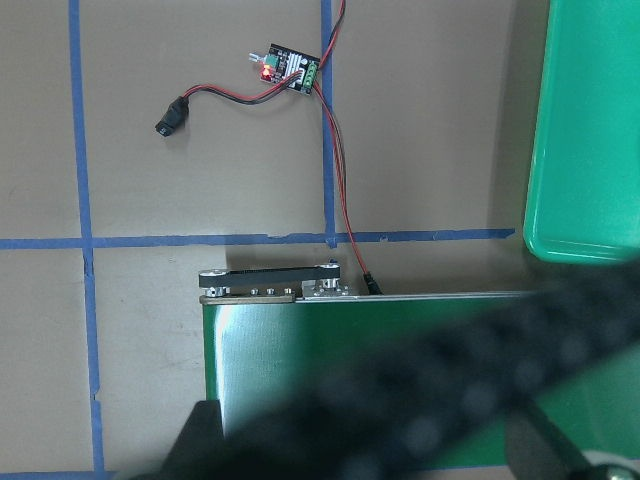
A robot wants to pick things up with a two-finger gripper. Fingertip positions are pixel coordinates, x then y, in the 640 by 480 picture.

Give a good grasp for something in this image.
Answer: [[160, 107], [192, 129]]

